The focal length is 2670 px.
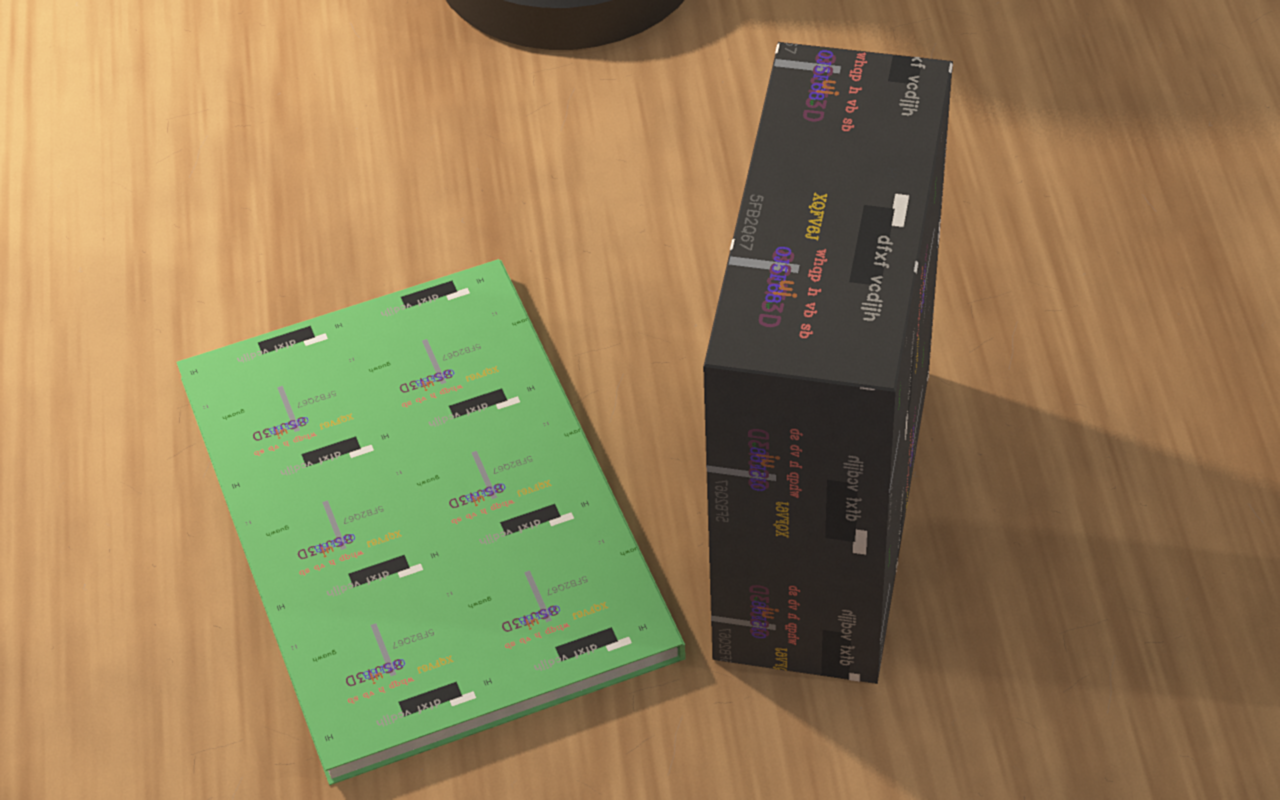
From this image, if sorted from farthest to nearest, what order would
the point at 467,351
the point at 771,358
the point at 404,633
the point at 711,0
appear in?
the point at 711,0
the point at 467,351
the point at 404,633
the point at 771,358

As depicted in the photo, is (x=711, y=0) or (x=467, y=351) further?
(x=711, y=0)

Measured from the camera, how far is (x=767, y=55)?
1.245 m

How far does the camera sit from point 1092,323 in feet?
3.740

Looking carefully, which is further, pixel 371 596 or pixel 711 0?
pixel 711 0

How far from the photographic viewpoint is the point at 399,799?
1012 millimetres

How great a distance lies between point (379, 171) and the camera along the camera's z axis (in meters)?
1.209

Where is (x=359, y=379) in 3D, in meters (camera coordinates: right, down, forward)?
(-0.118, -0.009, 1.121)

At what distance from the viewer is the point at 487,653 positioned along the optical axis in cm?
103.6

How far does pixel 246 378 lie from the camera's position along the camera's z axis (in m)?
1.124

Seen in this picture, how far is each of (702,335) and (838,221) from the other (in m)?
0.218

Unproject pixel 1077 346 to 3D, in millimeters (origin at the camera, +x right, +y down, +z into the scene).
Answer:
(185, -23, 1133)

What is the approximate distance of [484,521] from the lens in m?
1.074

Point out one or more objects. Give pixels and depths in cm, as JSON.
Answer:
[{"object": "book", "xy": [424, 520], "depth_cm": 107.6}]

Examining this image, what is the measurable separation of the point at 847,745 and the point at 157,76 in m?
0.477

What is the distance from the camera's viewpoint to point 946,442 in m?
1.104

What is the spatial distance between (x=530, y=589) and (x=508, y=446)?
0.234 feet

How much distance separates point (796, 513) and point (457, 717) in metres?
0.163
